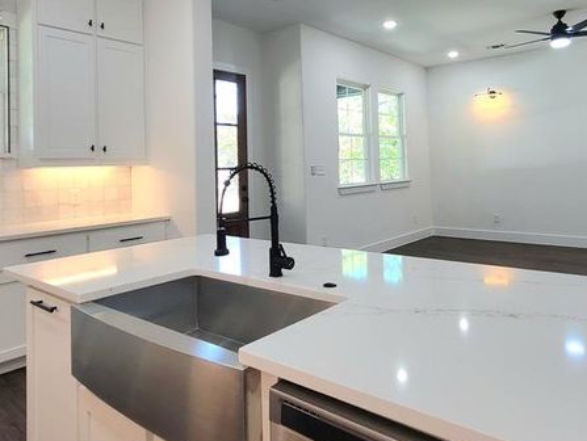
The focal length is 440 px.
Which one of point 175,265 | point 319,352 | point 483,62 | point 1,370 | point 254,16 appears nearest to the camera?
point 319,352

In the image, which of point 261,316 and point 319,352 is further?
point 261,316

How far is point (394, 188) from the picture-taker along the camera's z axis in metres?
6.57

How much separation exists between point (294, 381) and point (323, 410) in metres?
0.08

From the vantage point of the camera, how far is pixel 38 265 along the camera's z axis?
1886 millimetres

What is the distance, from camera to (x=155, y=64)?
3.66 metres

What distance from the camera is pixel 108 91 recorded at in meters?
3.53

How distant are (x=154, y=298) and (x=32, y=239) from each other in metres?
1.78

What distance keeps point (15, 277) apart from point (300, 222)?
138 inches

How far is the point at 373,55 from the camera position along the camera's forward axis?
19.6ft

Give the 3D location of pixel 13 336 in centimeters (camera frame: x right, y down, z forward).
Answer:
(-179, 72, 305)

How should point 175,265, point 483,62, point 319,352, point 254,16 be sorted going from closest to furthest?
1. point 319,352
2. point 175,265
3. point 254,16
4. point 483,62

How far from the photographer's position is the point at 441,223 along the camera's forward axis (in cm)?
748

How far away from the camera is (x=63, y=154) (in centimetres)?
333

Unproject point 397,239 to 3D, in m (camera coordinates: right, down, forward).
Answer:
(1.58, 0.25, 6.63)

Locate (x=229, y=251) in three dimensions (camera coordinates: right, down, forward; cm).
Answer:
(-29, 12, 204)

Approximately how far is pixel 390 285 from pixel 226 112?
150 inches

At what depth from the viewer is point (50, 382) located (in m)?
1.72

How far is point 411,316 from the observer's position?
1.13 metres

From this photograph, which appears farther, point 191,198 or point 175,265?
point 191,198

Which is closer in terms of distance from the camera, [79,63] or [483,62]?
[79,63]

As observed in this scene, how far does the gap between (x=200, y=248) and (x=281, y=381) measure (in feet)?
4.21

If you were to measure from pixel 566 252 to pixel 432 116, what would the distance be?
2.97 metres
